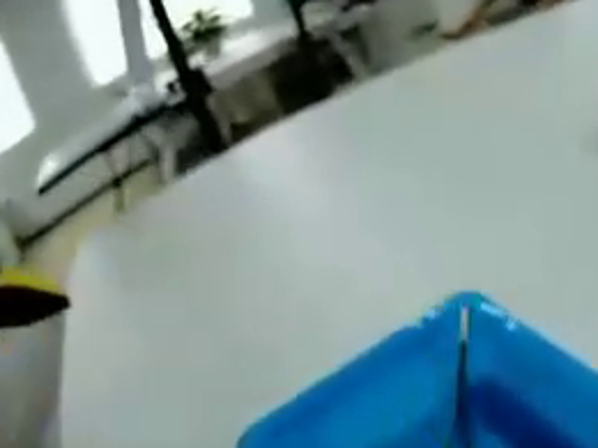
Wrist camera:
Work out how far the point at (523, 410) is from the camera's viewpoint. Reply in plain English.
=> The range from the camera to the point at (523, 410) is 18.3 cm.
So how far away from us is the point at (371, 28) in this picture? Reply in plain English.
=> The estimated depth of the point at (371, 28) from the camera is 212.0 cm.
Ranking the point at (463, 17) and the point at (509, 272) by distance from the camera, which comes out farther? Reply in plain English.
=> Checking the point at (463, 17) against the point at (509, 272), the farther from the camera turns out to be the point at (463, 17).
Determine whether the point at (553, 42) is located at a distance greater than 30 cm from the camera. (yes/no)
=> Yes.
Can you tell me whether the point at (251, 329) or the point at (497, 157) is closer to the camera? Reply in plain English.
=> For the point at (251, 329) versus the point at (497, 157), closer to the camera is the point at (251, 329).
